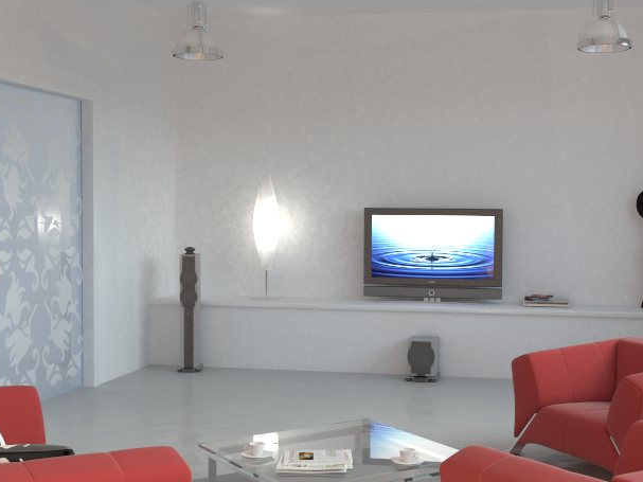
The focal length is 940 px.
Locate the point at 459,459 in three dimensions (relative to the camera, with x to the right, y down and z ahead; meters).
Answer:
(0.51, 0.81, 3.45)

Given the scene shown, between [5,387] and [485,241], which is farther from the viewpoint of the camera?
[485,241]

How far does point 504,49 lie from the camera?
9.08m

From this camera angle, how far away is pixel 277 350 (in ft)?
30.0

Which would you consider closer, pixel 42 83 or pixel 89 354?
pixel 42 83

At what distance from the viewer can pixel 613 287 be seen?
8887 millimetres

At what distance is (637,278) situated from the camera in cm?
883

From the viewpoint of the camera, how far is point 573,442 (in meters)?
5.27

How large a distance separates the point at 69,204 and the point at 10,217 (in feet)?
2.85

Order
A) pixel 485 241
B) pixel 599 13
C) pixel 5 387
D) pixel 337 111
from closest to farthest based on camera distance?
pixel 5 387, pixel 599 13, pixel 485 241, pixel 337 111

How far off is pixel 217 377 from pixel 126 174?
6.77 ft

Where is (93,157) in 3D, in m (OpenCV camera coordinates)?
(-1.94, -0.72, 8.24)

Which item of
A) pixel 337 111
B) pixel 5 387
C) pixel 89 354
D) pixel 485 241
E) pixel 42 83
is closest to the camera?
pixel 5 387

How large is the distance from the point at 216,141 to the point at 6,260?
3141 mm

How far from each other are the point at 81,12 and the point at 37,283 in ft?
7.53

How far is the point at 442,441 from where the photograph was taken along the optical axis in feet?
20.7

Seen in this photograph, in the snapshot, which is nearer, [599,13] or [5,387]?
[5,387]

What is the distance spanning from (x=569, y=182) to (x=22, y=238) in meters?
4.96

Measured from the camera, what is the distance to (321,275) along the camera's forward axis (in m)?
9.62

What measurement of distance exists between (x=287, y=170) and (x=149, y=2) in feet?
6.83

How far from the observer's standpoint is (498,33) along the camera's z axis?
9.08 meters

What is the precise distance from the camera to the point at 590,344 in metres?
5.93

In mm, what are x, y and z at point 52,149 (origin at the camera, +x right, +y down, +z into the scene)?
(-2168, -737, 7812)
